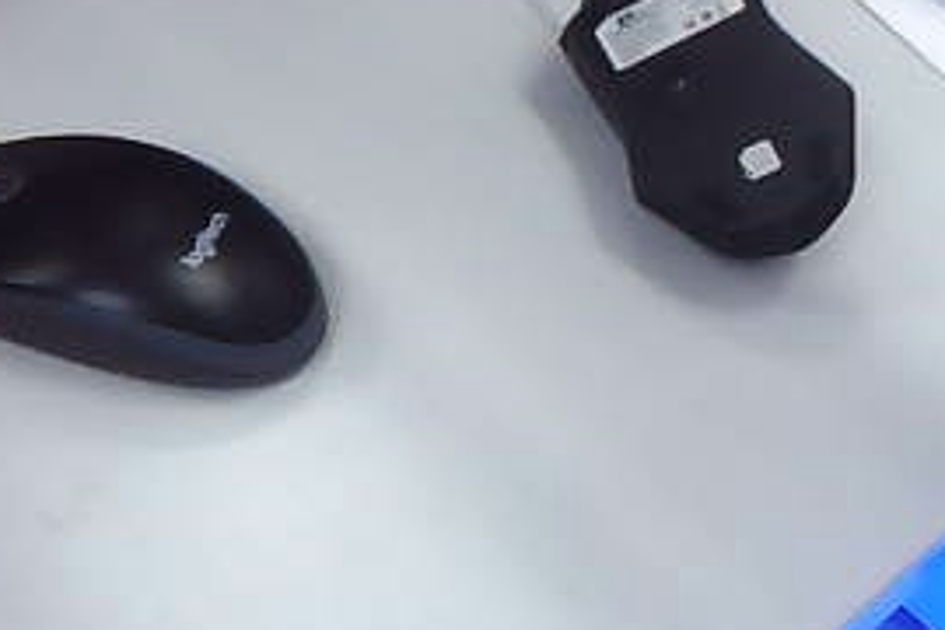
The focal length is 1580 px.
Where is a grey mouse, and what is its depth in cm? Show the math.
Pixel: (106, 257)
Opposite edges: (85, 366), (149, 144)
Apparent size = √((149 - 85)² + (366 - 144)²) = 231 px
True size ≈ 6.1 cm
Distance = focal length × true size / apparent size = 1580 × 6.1 / 231 = 41.7 cm
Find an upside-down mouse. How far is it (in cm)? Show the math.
Pixel: (712, 92)
Opposite edges: (631, 171), (786, 36)
Apparent size = √((786 - 631)² + (171 - 36)²) = 206 px
True size ≈ 6.2 cm
Distance = focal length × true size / apparent size = 1580 × 6.2 / 206 = 47.6 cm
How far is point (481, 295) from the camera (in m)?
0.456
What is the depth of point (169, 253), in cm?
40.2
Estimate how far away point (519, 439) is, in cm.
42.9
